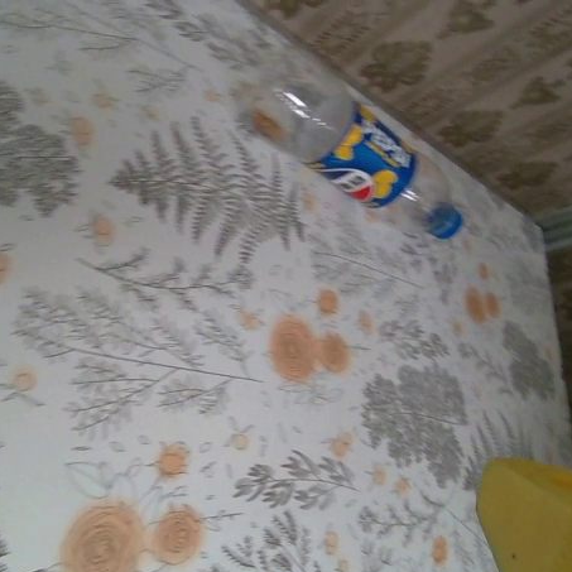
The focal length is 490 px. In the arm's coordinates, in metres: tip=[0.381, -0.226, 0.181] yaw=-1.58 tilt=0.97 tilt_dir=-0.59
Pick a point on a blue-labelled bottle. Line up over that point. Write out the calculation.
Blue-labelled bottle: pixel (308, 116)
Going straight down, the gripper lands at: (2, 474)
Offset right in the picture ≈ 0.162 m
Offset up in the picture ≈ 0.233 m
Picture right, in the arm's axes = (cos(yaw), sin(yaw)) = (cos(-1.58), sin(-1.58)) = (-0.009, -1.000)
Picture up, in the arm's axes = (-sin(yaw), cos(yaw)) = (1.000, -0.009)
Move = offset right · picture right + offset up · picture up = 0.162 · (-0.009, -1.000) + 0.233 · (1.000, -0.009) = (0.232, -0.164) m
New position = tip + move = (0.381, -0.226) + (0.232, -0.164) = (0.613, -0.390) m
Length of the move = √(0.232² + (-0.164)²) = 0.284 m
Already lined up (within 0.02 m)? 0.284 ≥ 0.02, so no
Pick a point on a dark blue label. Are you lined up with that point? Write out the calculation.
Dark blue label: pixel (373, 164)
Going straight down, the gripper lands at: (2, 474)
Offset right in the picture ≈ 0.218 m
Offset up in the picture ≈ 0.212 m
Picture right, in the arm's axes = (cos(yaw), sin(yaw)) = (cos(-1.58), sin(-1.58)) = (-0.009, -1.000)
Picture up, in the arm's axes = (-sin(yaw), cos(yaw)) = (1.000, -0.009)
Move = offset right · picture right + offset up · picture up = 0.218 · (-0.009, -1.000) + 0.212 · (1.000, -0.009) = (0.210, -0.220) m
New position = tip + move = (0.381, -0.226) + (0.210, -0.220) = (0.591, -0.446) m
Length of the move = √(0.210² + (-0.220)²) = 0.304 m
Lined up (within 0.02 m)? 0.304 ≥ 0.02, so no
